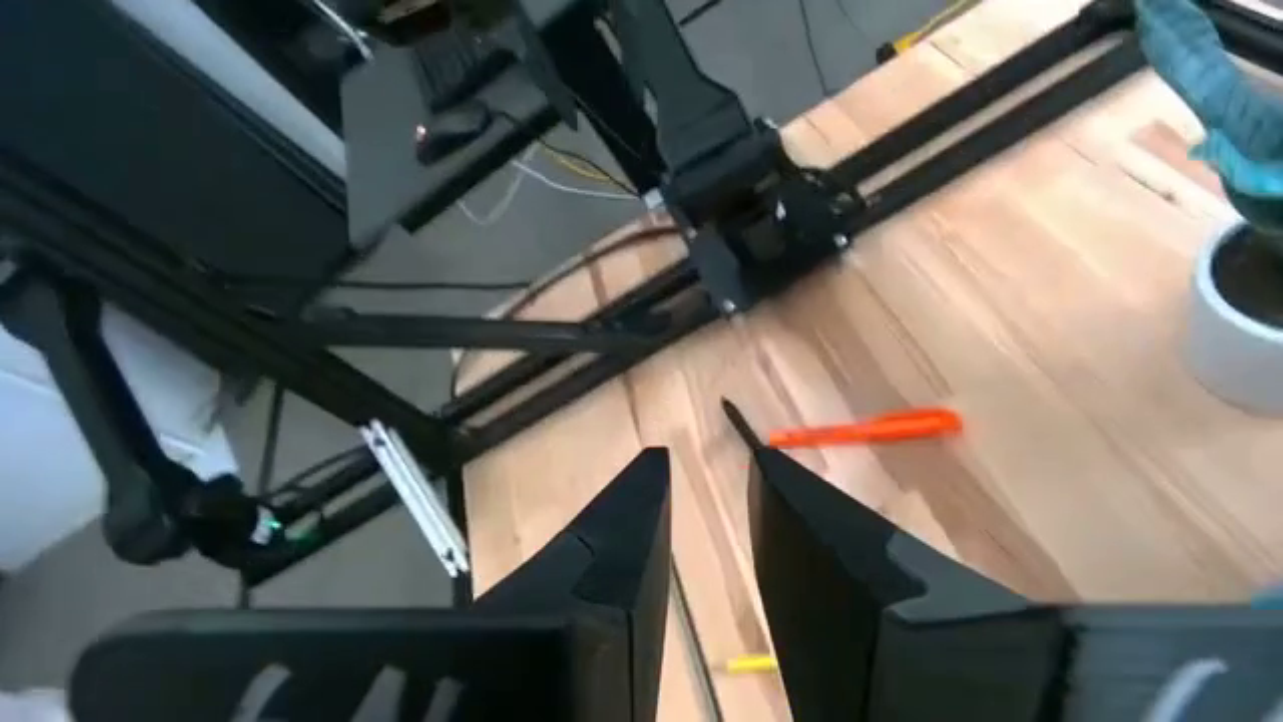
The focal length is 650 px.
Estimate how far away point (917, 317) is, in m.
0.497
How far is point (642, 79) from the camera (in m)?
0.477
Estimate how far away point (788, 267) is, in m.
0.564
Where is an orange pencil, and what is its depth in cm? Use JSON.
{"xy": [925, 422], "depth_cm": 44.5}
